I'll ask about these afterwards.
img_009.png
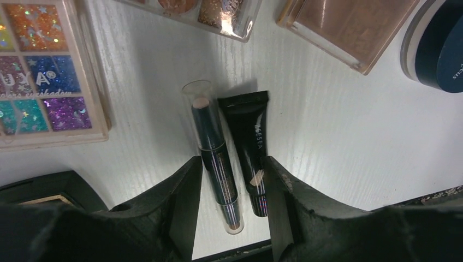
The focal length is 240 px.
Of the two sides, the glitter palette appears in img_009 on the left.
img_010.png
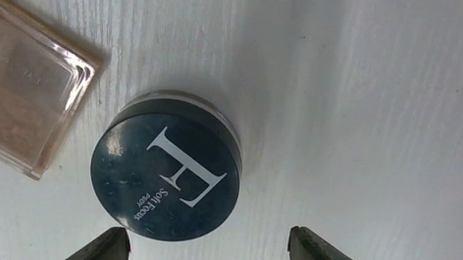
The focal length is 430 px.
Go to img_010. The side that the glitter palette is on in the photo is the left.
